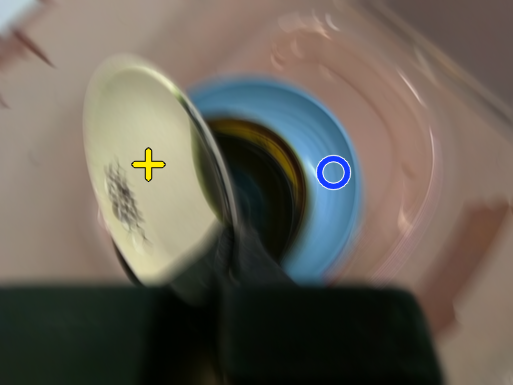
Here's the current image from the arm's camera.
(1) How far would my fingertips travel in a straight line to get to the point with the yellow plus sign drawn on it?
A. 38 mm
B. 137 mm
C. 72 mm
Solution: C.
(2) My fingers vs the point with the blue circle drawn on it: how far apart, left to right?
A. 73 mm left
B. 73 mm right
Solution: B.
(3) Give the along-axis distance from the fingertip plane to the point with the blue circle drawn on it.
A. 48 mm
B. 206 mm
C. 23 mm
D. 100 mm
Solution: D.
